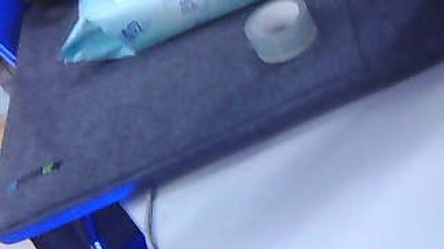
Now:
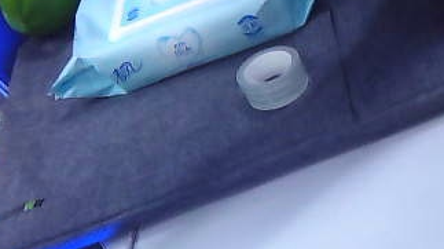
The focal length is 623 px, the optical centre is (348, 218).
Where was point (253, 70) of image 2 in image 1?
[261, 23]
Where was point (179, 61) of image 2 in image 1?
[185, 18]
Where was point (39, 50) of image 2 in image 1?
[43, 17]
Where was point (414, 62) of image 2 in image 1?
[422, 6]
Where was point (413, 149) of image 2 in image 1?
[424, 93]
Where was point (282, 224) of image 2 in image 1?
[298, 174]
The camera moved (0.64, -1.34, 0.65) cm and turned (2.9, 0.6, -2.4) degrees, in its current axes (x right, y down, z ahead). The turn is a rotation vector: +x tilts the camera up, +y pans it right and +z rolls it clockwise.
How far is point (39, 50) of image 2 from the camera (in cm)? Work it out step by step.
Same point in image 1: (43, 17)
Lens distortion: small
Corrected for the turn = (43, 17) rotated by (-2.9, -0.6, 2.4) degrees = (48, 38)
Shift in y = 38 - 50 = -12 px
Pixels from centre = 38 - 218 = -180 px
Depth = (focal length × move down - pixels from centre × move ahead) / shift = (623 × (-1.34) - (-180) × 0.65) / (-12) = (-834.82 - (-117)) / (-12) = -717.82 / (-12) = 59.8 cm
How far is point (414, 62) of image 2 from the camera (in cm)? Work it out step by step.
Same point in image 1: (422, 6)
Lens distortion: small
Corrected for the turn = (422, 6) rotated by (-2.9, -0.6, 2.4) degrees = (422, 44)
Shift in y = 44 - 62 = -18 px
Pixels from centre = 44 - 218 = -174 px
Depth = (focal length × move down - pixels from centre × move ahead) / shift = (623 × (-1.34) - (-174) × 0.65) / (-18) = (-834.82 - (-113.1)) / (-18) = -721.72 / (-18) = 40.1 cm
